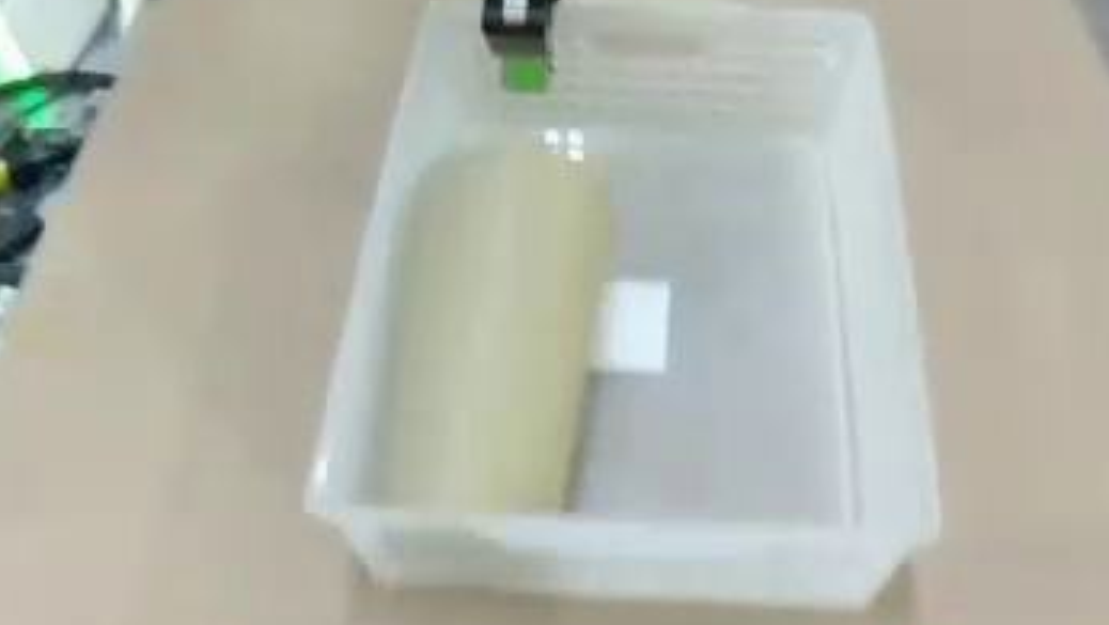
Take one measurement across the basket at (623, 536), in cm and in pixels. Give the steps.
Actual span ≈ 21.5 cm
Opposite edges: (354, 284), (918, 312)
Apparent span = sqrt((918 - 354)^2 + (312 - 284)^2) = 565 px
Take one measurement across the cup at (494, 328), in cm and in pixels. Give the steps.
Actual span ≈ 7.4 cm
Opposite edges: (408, 312), (597, 347)
Apparent span = sqrt((597 - 408)^2 + (347 - 312)^2) = 192 px
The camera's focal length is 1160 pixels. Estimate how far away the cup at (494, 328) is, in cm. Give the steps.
Depth = focal length * actual span / apparent span = 1160 * 7.4 / 192 = 44.7 cm
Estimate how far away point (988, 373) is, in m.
0.496
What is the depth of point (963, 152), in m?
0.587
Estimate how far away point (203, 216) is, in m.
0.573
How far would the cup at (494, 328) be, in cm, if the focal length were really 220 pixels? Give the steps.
Depth = focal length * actual span / apparent span = 220 * 7.4 / 192 = 8.5 cm
